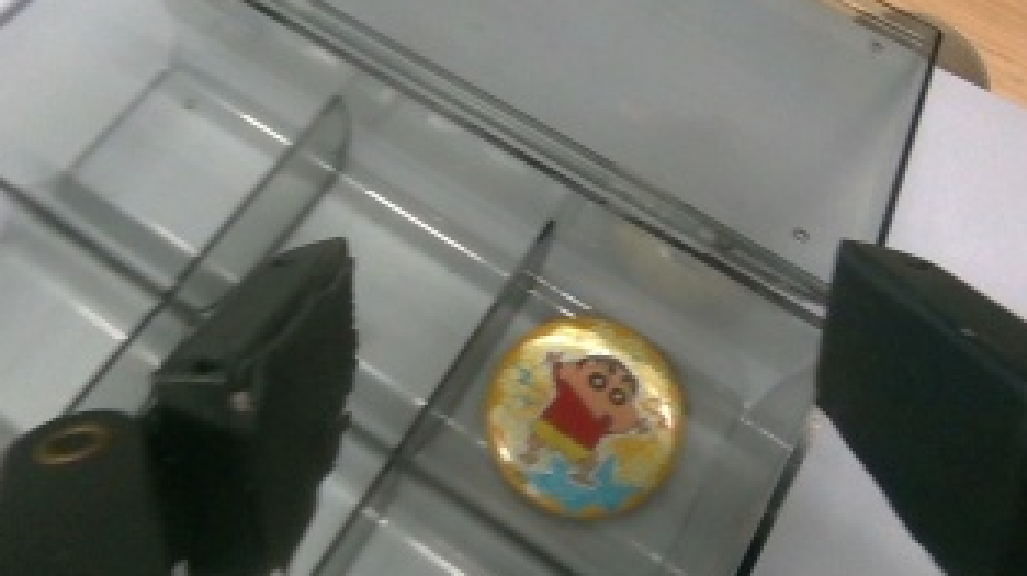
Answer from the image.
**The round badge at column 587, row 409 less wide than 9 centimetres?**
Yep

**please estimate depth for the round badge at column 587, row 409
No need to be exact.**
16 centimetres

